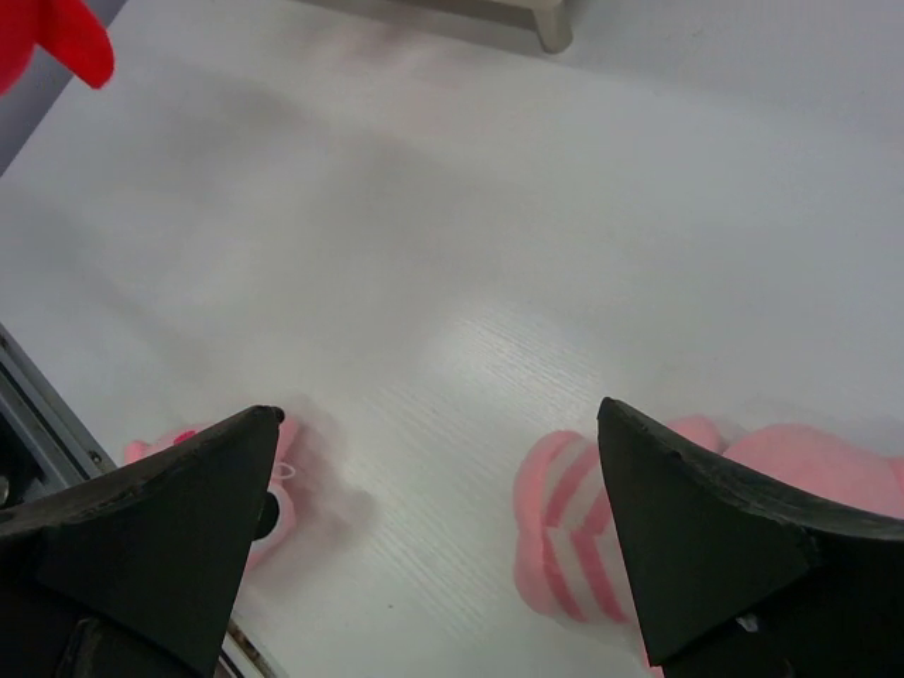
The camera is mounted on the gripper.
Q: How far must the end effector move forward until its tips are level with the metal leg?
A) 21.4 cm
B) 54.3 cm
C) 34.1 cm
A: C)
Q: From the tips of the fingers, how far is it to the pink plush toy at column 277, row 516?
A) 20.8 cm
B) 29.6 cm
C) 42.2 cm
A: A)
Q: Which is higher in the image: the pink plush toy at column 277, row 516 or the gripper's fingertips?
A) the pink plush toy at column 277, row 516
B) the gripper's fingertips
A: B)
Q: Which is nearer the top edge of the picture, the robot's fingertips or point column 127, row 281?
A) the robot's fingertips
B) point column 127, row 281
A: B)
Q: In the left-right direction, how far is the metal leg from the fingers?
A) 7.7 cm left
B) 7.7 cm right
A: B)
